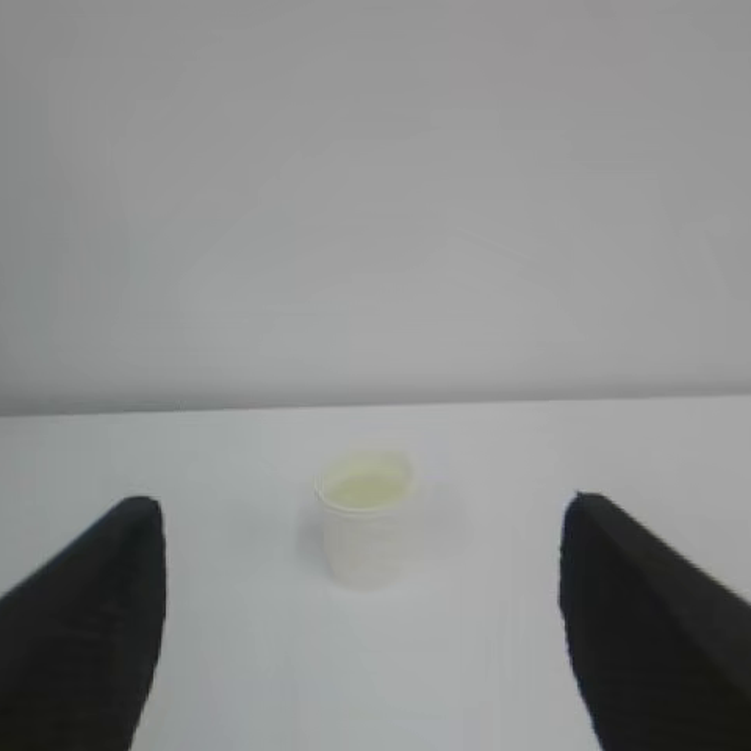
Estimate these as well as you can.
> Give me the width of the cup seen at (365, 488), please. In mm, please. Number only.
52
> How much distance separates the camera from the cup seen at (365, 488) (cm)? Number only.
56.2
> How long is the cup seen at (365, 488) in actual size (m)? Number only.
0.096
